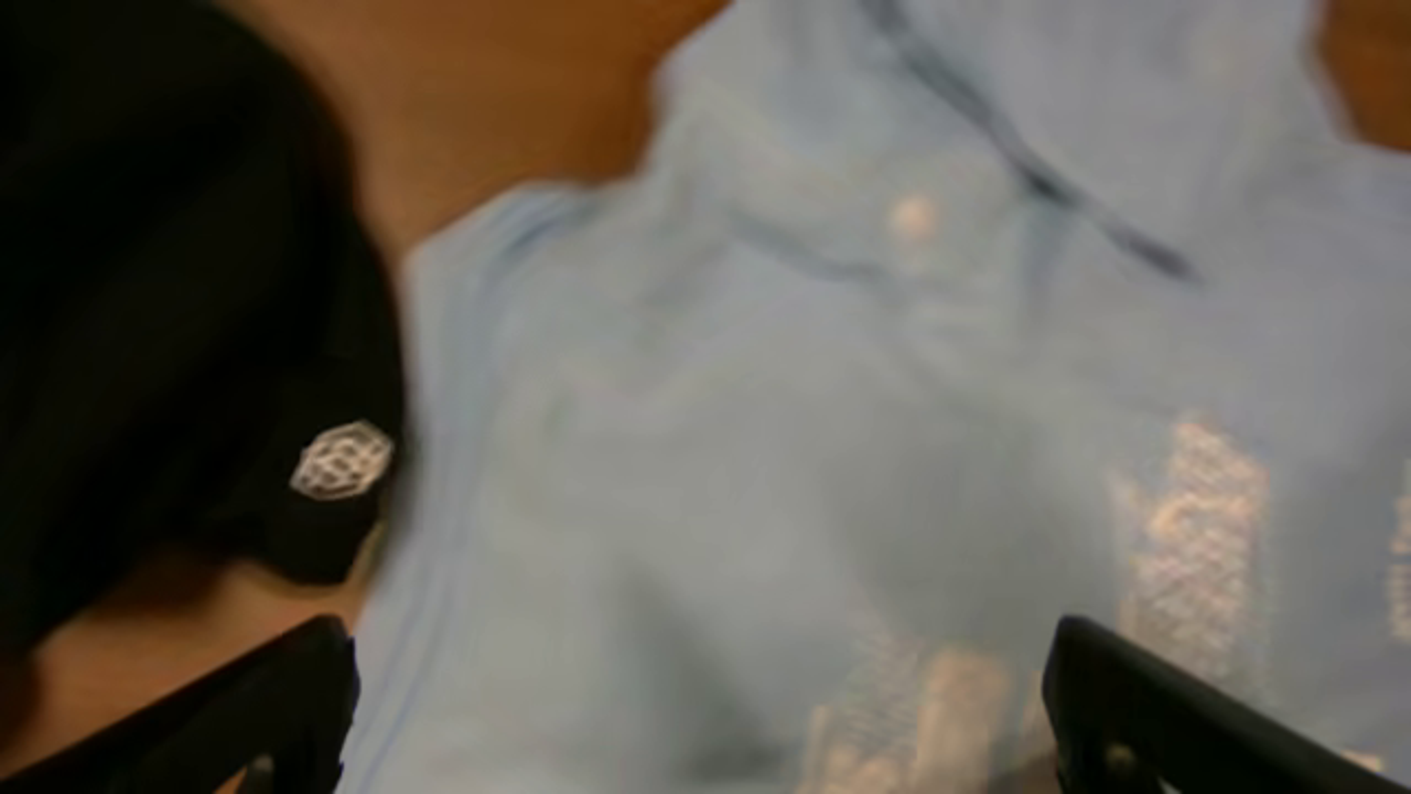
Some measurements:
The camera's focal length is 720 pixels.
(1) How wide is the small white logo, so I know how far to open the claw (m)? Answer in a sentence.
Solution: The breadth of the small white logo is about 0.02 m.
(2) Depth reading at the small white logo (m)? Answer in a sentence.
Solution: Seen from the camera, the small white logo lies at a depth of 0.18 m.
(3) Which is more close to camera, the black garment at (199, 318) or the blue cloth? Answer in a sentence.
Solution: The black garment at (199, 318) and the blue cloth differ in depth, and the closer of them is the black garment.
